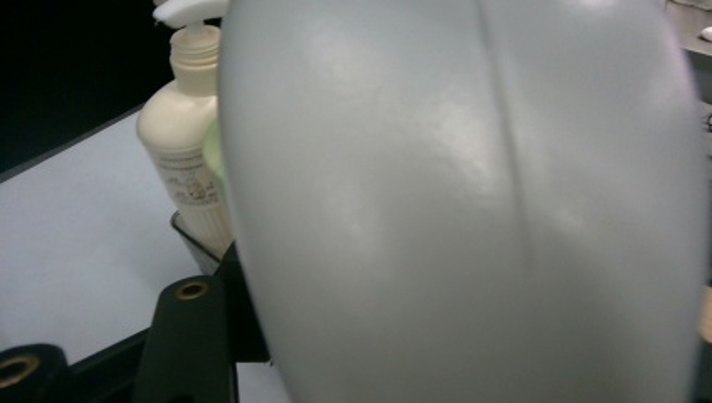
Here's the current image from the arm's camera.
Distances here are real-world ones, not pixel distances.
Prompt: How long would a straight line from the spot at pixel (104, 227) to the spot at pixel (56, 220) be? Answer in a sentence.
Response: A straight line from the spot at pixel (104, 227) to the spot at pixel (56, 220) would be 2.1 inches long.

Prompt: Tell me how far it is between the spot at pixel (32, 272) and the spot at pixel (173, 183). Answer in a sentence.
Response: A string stretched from the spot at pixel (32, 272) to the spot at pixel (173, 183) would measure 9.1 inches.

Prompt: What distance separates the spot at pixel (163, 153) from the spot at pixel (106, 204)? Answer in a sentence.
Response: The distance separating the spot at pixel (163, 153) and the spot at pixel (106, 204) is roughly 9.6 inches.

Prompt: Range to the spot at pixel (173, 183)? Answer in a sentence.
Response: The picture puts the spot at pixel (173, 183) at a depth of 8.9 inches.

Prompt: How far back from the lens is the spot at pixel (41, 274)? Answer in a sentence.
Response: Relative to the camera, the spot at pixel (41, 274) sits at a depth of 13.2 inches.

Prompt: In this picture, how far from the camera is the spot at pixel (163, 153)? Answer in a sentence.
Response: The camera is separated from the spot at pixel (163, 153) by 8.2 inches.

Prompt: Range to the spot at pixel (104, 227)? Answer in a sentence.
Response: The distance from the camera to the spot at pixel (104, 227) is 14.6 inches.

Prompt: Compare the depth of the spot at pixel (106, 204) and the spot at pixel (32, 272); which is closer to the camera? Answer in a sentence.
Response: Of the spot at pixel (32, 272) and the spot at pixel (106, 204), the one nearer the lens is the spot at pixel (32, 272).

